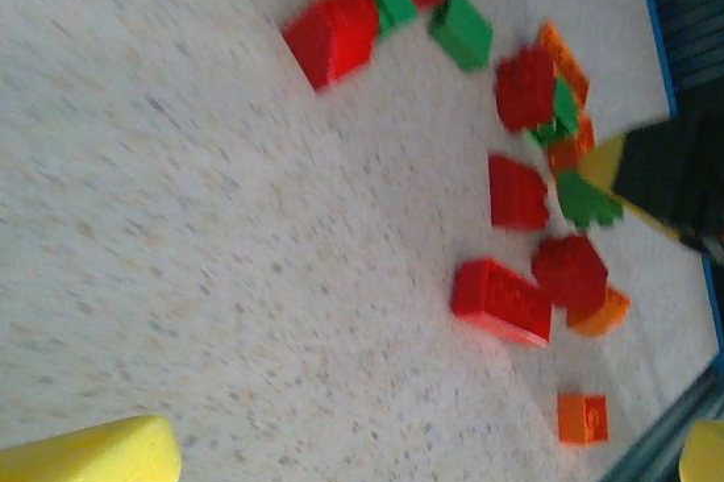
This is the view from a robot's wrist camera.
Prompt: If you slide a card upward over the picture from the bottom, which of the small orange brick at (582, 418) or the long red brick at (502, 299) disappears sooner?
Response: The small orange brick.

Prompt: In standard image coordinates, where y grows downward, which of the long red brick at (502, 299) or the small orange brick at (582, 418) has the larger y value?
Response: The small orange brick.

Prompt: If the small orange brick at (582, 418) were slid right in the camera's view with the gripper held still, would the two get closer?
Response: No.

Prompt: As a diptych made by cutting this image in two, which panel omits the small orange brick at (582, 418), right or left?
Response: Left.

